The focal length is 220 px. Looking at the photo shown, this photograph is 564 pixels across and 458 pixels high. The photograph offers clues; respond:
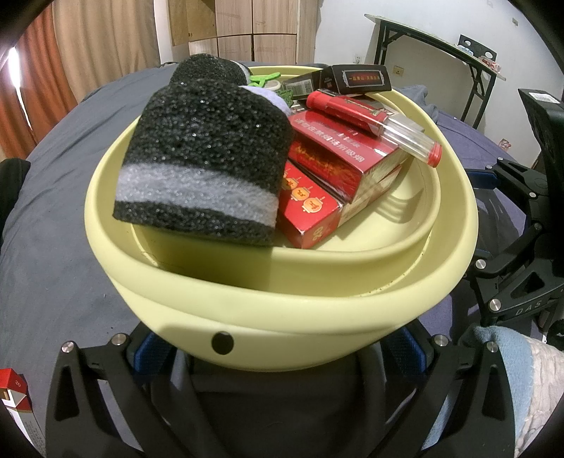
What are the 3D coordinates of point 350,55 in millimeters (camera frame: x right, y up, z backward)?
(635, 1520, -1329)

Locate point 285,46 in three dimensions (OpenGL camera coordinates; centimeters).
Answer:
(5.7, 136.6, -116.7)

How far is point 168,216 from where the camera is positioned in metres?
0.051

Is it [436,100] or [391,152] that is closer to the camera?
[391,152]

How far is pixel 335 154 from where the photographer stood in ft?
0.271

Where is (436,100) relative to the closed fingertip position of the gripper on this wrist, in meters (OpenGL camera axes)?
(1.381, 1.161, -1.101)

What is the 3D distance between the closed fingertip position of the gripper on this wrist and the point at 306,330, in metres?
0.081

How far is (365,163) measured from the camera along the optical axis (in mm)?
79

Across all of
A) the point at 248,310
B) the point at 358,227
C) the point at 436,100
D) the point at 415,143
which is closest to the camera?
the point at 248,310

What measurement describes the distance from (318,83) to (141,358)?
0.158 meters

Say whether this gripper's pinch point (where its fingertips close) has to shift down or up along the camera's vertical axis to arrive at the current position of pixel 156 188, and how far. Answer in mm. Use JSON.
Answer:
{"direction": "up", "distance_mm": 46}

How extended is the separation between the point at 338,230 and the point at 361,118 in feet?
0.193

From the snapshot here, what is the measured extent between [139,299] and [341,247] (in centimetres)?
9.3

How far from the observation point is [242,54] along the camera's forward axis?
1306mm

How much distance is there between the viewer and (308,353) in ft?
0.173

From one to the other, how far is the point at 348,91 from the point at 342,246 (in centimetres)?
8.7

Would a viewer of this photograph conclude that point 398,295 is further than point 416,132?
No

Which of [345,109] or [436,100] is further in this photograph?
[436,100]

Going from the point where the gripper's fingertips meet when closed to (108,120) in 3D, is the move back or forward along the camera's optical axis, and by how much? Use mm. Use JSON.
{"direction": "forward", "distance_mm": 76}

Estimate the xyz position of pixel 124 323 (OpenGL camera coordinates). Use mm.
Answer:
(-83, -51, -86)

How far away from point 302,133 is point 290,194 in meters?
0.030

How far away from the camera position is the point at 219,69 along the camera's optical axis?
97 millimetres

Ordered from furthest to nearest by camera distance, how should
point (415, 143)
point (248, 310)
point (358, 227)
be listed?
point (358, 227), point (415, 143), point (248, 310)

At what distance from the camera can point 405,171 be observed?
125 mm

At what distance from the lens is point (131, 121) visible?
0.651ft

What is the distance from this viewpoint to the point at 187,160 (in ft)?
0.165

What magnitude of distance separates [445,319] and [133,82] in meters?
0.574
